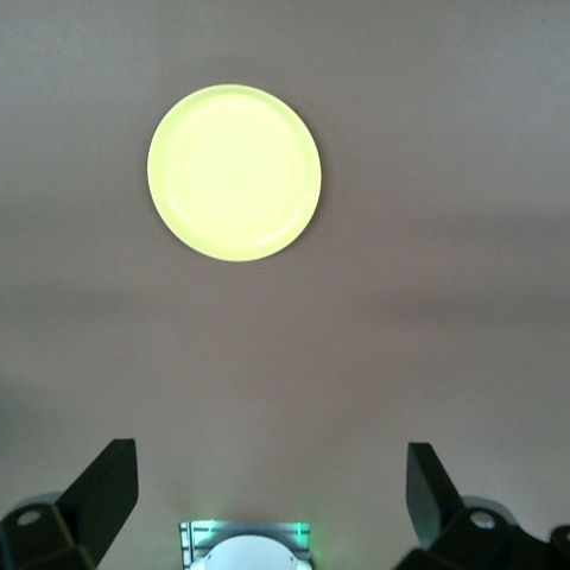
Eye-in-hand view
The yellow plate seen at x=236, y=173 is located 0.390 metres from the end effector's fingertips.
